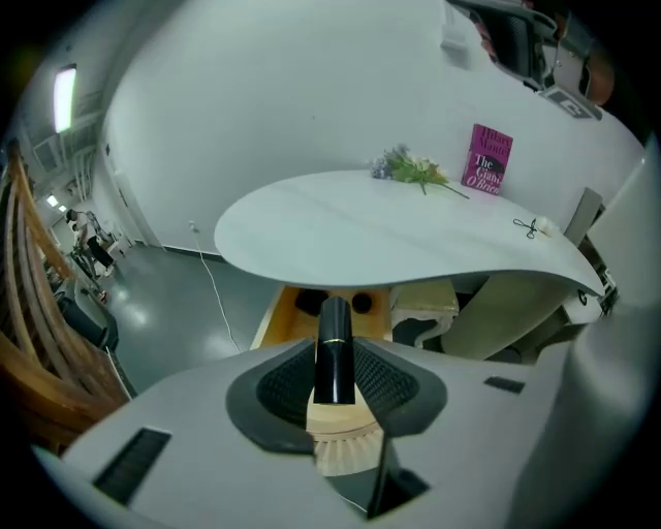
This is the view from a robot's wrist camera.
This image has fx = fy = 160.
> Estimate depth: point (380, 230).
~21.4cm
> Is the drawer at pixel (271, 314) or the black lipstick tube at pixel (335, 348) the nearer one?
The black lipstick tube
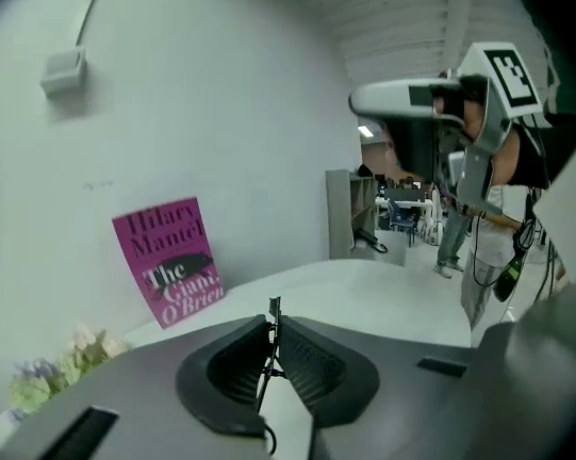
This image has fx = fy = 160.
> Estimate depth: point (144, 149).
~24.0cm
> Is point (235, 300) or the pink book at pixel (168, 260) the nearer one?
The pink book at pixel (168, 260)
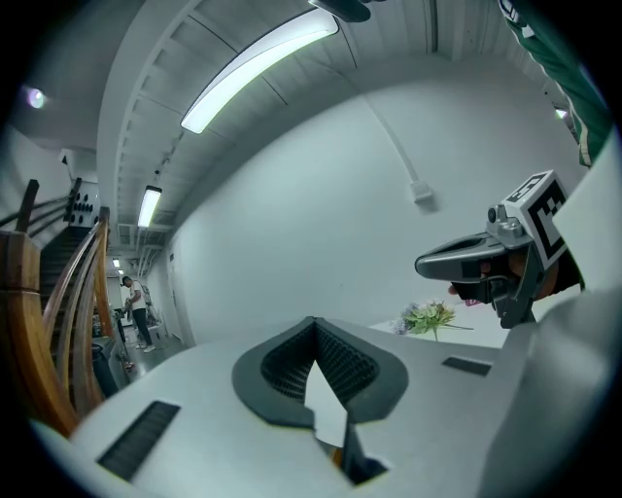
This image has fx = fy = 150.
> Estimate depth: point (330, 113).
~80.7cm
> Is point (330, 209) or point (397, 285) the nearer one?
Point (397, 285)
